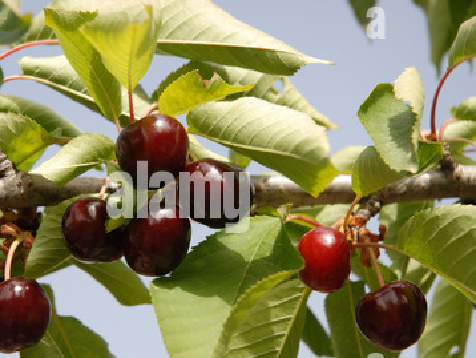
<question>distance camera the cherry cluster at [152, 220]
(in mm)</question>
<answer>289 mm</answer>
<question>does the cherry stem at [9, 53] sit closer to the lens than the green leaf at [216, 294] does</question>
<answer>No</answer>
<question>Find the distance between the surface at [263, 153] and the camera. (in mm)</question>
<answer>284 mm</answer>
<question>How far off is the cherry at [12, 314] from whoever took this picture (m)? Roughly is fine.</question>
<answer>0.30 m</answer>
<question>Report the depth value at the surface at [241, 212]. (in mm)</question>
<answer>299 mm</answer>
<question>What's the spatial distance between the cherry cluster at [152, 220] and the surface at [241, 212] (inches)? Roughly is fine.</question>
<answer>1 in</answer>
